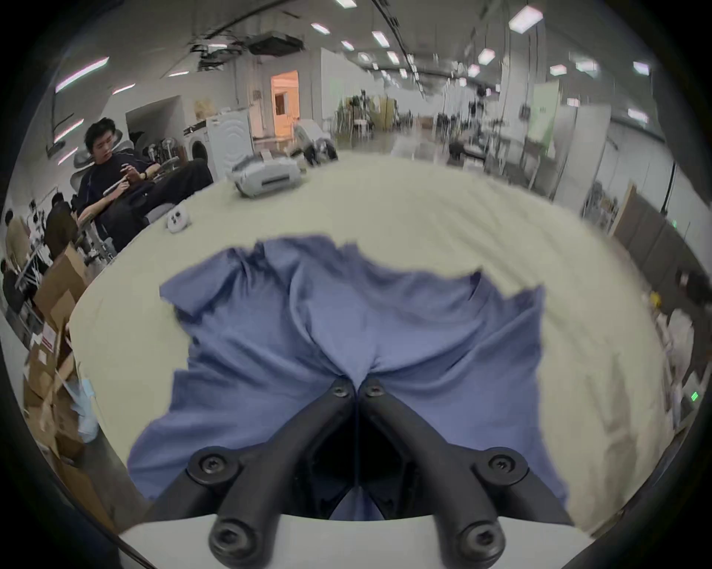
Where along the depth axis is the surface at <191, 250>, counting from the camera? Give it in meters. Approximately 0.369 meters.
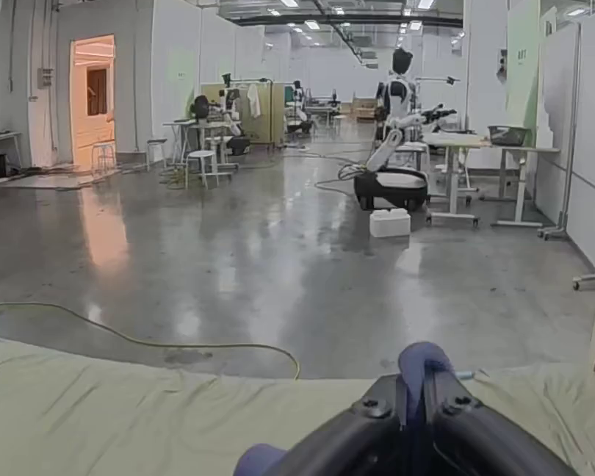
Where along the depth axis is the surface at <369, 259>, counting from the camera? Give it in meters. Approximately 2.876 meters.
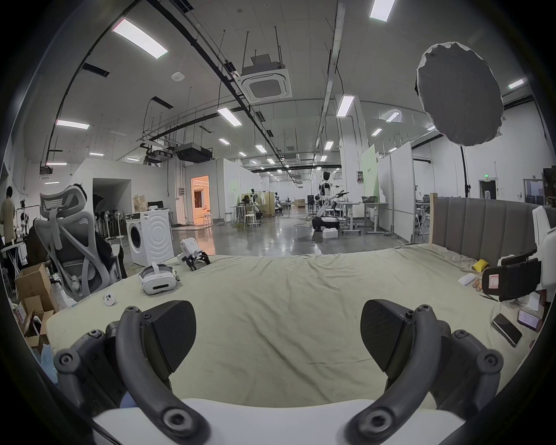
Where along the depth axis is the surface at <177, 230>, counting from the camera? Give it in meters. Approximately 5.650 meters.
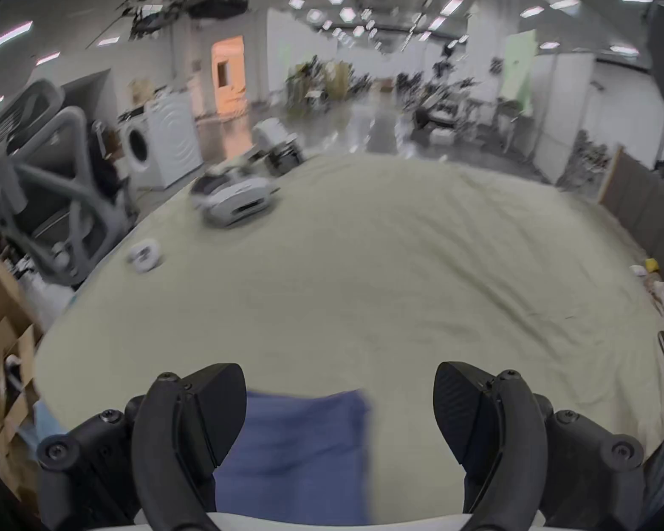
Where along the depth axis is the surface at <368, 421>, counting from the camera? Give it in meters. Approximately 0.247 meters.
